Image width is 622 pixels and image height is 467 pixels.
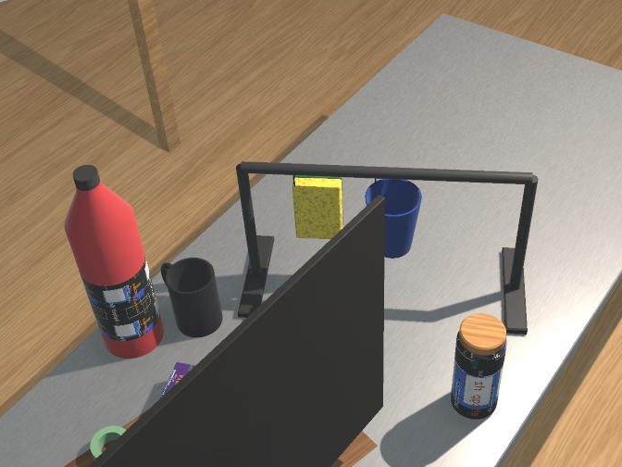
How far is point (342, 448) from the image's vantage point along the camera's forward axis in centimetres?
106.9

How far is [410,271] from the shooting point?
1372mm

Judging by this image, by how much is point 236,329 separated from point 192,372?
2.17 inches

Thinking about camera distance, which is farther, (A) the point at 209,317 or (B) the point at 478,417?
(A) the point at 209,317

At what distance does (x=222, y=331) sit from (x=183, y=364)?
0.330 feet

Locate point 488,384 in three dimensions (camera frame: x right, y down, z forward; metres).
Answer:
(0.219, 0.186, 1.124)

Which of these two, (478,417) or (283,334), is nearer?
(283,334)

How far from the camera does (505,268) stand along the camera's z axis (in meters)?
1.351

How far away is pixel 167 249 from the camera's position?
7.500 feet

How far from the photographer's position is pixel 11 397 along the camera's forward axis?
1990 millimetres

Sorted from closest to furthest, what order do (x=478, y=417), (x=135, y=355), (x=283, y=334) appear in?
(x=283, y=334)
(x=478, y=417)
(x=135, y=355)

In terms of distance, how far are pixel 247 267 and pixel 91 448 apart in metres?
0.373

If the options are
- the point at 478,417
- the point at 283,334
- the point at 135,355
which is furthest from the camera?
the point at 135,355

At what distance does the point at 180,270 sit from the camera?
128.8cm

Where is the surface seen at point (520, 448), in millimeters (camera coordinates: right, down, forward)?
(424, 435, 1838)

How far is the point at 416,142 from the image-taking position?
5.200 ft

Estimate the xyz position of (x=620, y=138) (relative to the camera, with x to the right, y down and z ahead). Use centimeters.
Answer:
(53.3, -16.3, 156.4)

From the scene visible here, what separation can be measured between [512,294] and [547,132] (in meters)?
0.395

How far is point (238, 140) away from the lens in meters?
2.577

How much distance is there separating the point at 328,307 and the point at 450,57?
3.300 feet

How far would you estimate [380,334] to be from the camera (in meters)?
1.012

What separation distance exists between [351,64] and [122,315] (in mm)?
1755
